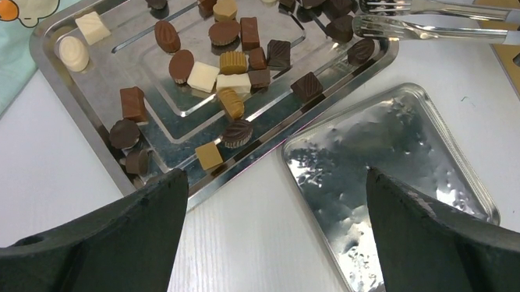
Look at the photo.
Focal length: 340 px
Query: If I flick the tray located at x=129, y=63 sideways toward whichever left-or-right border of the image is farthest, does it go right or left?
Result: right
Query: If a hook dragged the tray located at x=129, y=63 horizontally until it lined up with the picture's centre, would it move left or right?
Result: right
